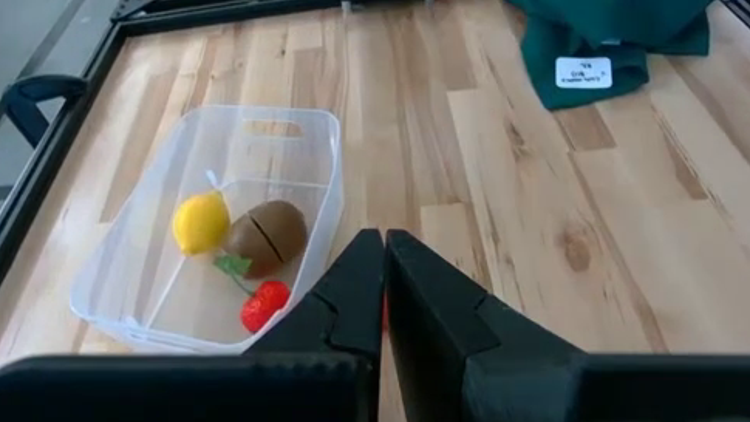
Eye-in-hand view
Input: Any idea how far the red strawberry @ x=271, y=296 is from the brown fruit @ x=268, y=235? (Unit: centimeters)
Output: approx 4.8 centimeters
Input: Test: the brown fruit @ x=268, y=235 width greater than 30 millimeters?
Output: Yes
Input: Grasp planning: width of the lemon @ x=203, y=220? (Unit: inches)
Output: roughly 1.8 inches
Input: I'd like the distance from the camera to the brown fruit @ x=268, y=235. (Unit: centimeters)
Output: I'd estimate 40.0 centimeters.
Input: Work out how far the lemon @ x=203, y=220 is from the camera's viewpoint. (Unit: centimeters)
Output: Depth: 41.6 centimeters.
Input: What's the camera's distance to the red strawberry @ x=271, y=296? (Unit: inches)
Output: Roughly 14.9 inches.
